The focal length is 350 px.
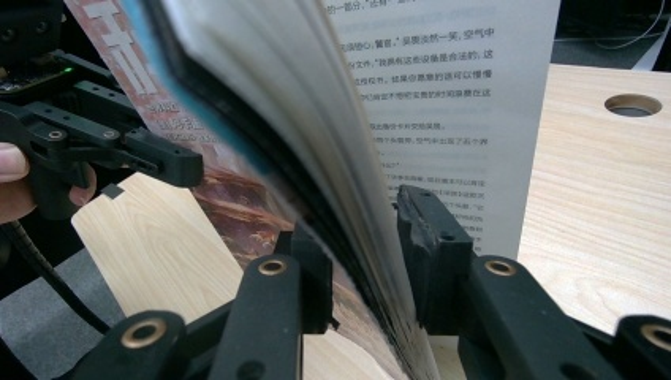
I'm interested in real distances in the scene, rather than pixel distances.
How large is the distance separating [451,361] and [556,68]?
1.451 feet

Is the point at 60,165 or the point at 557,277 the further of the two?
the point at 557,277

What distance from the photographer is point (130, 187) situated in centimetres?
51.2

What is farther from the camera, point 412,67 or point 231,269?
point 231,269

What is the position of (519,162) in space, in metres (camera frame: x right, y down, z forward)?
(0.071, -0.010, 0.131)

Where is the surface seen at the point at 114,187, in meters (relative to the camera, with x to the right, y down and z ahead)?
(-0.337, -0.003, 0.523)

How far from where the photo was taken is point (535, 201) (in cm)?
31.6

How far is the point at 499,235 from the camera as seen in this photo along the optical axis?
15.3cm

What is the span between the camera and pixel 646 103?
15.36 inches

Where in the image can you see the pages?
(348,230)

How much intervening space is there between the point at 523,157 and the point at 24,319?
1.82 meters

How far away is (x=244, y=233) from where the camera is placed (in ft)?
0.72

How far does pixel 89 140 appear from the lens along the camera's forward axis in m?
0.17

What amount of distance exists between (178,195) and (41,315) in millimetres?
1335

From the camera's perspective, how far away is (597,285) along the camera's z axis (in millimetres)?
247

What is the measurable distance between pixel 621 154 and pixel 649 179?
0.04 m

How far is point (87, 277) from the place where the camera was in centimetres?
139.6

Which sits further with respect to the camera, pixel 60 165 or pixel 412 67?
pixel 60 165
